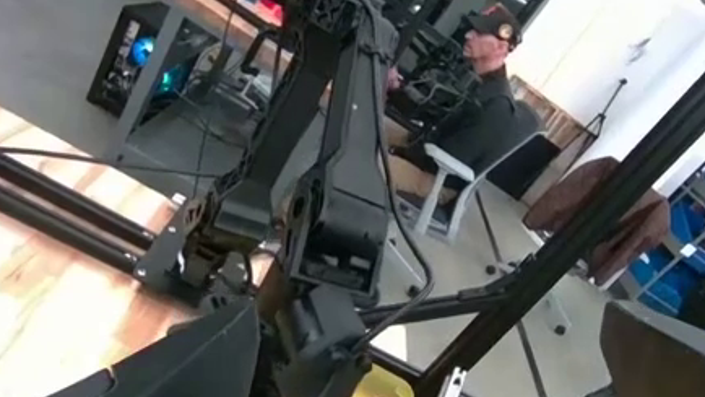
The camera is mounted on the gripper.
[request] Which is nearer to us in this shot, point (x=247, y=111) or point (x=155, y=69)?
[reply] point (x=155, y=69)
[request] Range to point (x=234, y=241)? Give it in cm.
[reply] 64
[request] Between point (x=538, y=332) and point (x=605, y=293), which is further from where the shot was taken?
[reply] point (x=605, y=293)
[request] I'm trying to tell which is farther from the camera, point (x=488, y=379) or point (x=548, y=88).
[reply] point (x=548, y=88)
